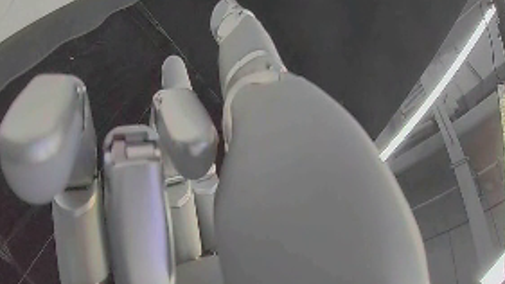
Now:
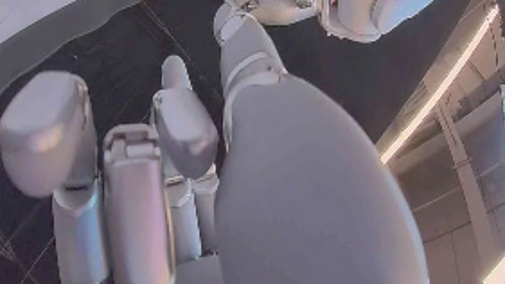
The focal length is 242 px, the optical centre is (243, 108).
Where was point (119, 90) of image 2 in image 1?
[115, 91]
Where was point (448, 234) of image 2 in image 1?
[445, 234]
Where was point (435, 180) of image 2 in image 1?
[433, 180]
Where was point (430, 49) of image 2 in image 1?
[427, 49]
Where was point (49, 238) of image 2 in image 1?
[46, 239]
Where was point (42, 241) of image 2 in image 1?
[38, 243]
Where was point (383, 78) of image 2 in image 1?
[380, 78]
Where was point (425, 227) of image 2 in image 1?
[422, 226]
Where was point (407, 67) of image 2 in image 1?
[403, 67]
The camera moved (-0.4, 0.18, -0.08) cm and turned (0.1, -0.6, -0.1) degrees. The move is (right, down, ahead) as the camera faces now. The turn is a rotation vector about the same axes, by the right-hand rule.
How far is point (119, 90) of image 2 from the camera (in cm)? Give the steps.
Match in image 1: (115, 91)
Lens distortion: too large to triangulate
Depth by eye ≈ 69.0 cm
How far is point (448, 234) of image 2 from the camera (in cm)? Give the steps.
Match in image 1: (445, 234)
Lens distortion: too large to triangulate
Depth by eye ≈ 195.4 cm
